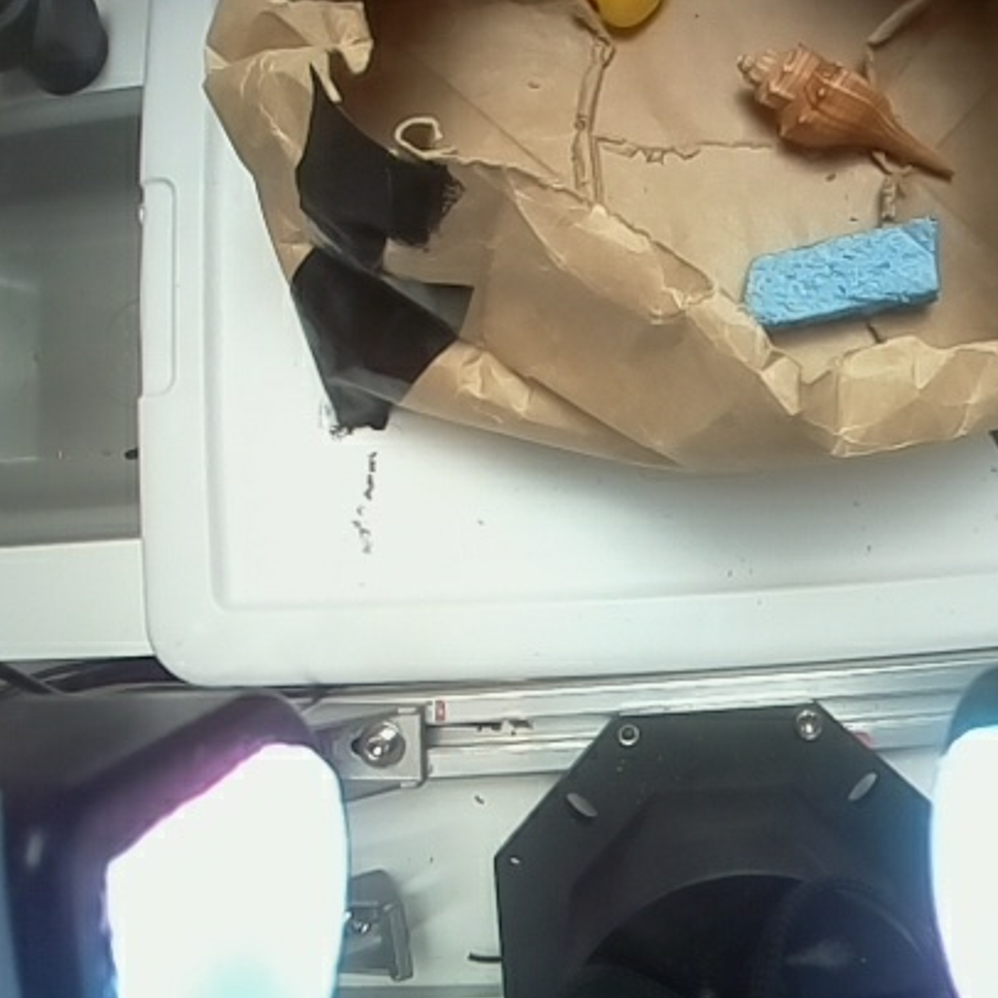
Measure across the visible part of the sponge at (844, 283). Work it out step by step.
Real size: about 2.8 cm
Endpoints: (834, 239), (852, 318)
Apparent size = sqrt((852 - 834)^2 + (318 - 239)^2) = 81 px
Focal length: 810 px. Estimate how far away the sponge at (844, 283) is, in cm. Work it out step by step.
Distance from the camera = focal length * real size / apparent size = 810 * 2.8 / 81 = 28.0 cm
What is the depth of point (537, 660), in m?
0.276
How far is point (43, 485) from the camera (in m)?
0.286
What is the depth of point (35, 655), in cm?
27.7
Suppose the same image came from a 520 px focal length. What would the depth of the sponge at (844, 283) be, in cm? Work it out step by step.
Distance from the camera = focal length * real size / apparent size = 520 * 2.8 / 81 = 18.0 cm
